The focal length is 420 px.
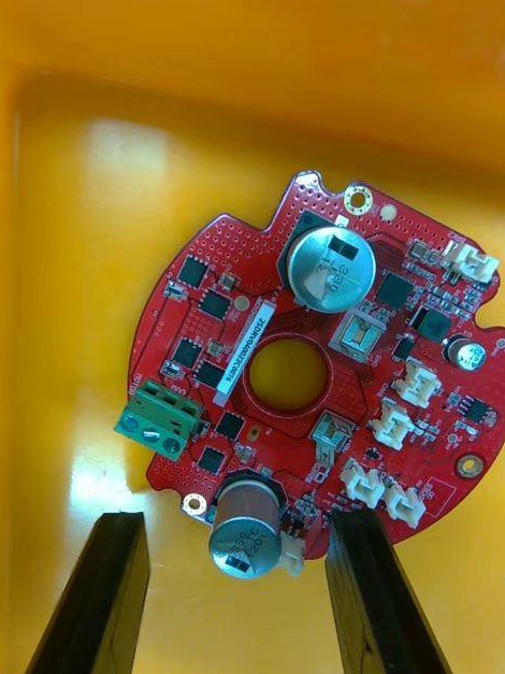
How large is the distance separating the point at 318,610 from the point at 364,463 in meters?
0.066

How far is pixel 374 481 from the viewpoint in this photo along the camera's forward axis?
10.0cm

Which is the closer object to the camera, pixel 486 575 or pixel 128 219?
pixel 128 219

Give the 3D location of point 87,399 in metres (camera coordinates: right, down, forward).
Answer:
(-0.042, 0.016, 0.105)

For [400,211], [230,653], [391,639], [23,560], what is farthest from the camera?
[230,653]

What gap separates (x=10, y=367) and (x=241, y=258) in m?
0.061

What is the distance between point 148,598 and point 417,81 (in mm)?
155

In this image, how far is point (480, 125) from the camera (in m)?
0.094

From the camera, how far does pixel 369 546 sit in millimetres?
89

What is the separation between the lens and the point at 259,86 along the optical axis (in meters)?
0.087

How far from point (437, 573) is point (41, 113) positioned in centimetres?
16.9

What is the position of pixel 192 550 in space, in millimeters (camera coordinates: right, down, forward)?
(-18, 63, 124)

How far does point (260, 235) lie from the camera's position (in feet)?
0.307

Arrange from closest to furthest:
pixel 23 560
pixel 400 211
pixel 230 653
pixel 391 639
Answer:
pixel 391 639, pixel 400 211, pixel 23 560, pixel 230 653

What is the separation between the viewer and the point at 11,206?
0.089 meters

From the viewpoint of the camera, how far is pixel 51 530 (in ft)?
0.383

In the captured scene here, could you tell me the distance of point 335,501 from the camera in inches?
4.24

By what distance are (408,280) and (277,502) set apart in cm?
6.1

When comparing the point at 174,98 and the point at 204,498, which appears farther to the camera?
the point at 204,498

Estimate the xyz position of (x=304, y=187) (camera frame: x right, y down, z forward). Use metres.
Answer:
(0.011, -0.032, 0.091)

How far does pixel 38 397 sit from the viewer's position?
0.340ft
